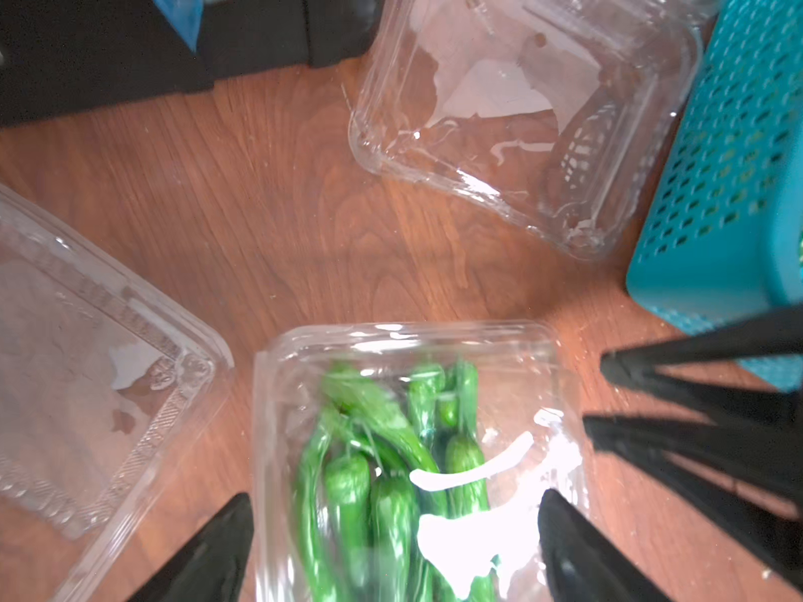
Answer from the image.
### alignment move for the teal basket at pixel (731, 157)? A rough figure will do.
right by 17 centimetres, then up by 7 centimetres

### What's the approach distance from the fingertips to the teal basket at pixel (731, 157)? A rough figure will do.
13 centimetres

